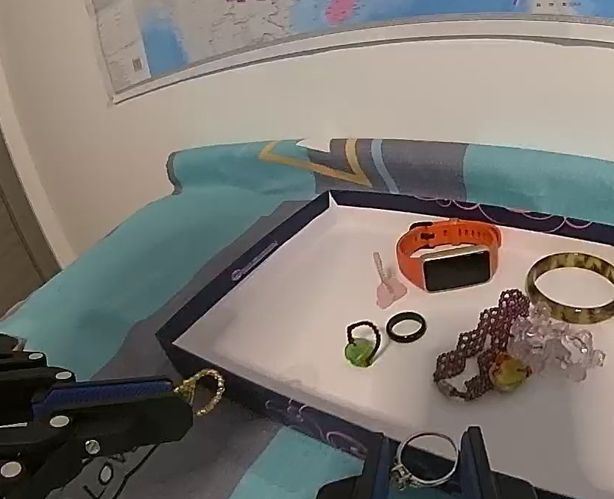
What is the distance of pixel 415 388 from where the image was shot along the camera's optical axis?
207 mm

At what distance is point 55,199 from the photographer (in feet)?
4.01

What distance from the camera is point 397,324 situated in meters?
0.25

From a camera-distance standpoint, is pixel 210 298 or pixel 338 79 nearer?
pixel 210 298

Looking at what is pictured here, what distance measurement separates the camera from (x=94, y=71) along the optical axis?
71.7 centimetres

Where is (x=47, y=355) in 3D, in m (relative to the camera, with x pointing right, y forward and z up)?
(-0.235, 0.345, -0.078)

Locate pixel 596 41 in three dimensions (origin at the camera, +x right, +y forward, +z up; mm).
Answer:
(191, 252, 163)

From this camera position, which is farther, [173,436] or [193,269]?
[193,269]

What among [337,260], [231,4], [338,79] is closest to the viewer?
[337,260]

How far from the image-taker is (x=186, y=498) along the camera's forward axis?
0.19 m

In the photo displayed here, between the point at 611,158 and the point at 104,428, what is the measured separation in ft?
1.17

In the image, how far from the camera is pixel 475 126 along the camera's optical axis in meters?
0.35

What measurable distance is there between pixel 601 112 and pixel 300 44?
287 millimetres

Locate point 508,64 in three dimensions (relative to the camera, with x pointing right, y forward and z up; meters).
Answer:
(0.145, 0.307, 0.151)

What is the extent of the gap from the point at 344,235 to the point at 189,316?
14.0cm

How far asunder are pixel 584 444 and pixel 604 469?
1.5 centimetres

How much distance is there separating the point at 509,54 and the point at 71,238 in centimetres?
134.0

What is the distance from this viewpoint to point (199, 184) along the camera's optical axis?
1.951 feet

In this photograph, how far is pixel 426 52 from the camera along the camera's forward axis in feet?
1.14

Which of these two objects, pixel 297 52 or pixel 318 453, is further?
pixel 297 52

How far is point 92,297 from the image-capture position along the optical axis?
40.5cm

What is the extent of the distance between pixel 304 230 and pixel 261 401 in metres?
0.17

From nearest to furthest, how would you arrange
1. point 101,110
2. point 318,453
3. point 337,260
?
point 318,453 < point 337,260 < point 101,110
